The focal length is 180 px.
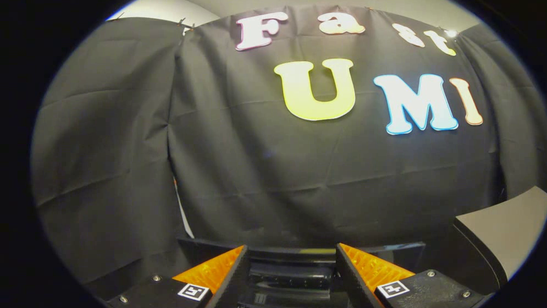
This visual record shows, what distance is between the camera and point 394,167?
1.956 ft

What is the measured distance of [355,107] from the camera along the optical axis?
0.65 m

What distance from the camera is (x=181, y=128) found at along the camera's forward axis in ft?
2.16

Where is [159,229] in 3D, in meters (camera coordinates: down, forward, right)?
(0.298, 0.514, -0.436)

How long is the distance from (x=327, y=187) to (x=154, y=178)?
660mm

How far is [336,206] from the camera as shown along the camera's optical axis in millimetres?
633

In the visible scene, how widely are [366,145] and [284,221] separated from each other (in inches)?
18.42

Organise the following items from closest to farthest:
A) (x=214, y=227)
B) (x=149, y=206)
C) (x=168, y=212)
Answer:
(x=149, y=206) → (x=168, y=212) → (x=214, y=227)

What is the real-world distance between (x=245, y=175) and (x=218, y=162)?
11.8cm

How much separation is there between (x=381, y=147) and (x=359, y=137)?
101mm

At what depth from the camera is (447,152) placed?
0.50m

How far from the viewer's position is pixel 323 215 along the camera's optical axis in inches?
24.98

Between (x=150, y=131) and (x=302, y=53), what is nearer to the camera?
(x=150, y=131)

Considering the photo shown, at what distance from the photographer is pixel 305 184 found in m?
0.66

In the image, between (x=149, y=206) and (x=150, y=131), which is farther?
(x=150, y=131)

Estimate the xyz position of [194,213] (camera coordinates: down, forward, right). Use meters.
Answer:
(0.264, 0.644, -0.329)

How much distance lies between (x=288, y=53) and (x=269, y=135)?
0.45 meters

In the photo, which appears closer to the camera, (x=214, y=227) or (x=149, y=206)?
(x=149, y=206)

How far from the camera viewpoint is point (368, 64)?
626mm

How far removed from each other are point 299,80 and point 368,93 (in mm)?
291

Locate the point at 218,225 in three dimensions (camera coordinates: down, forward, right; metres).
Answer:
(0.319, 0.645, -0.229)

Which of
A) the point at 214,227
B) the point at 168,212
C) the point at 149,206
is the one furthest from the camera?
the point at 214,227

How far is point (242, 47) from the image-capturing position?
2.320ft
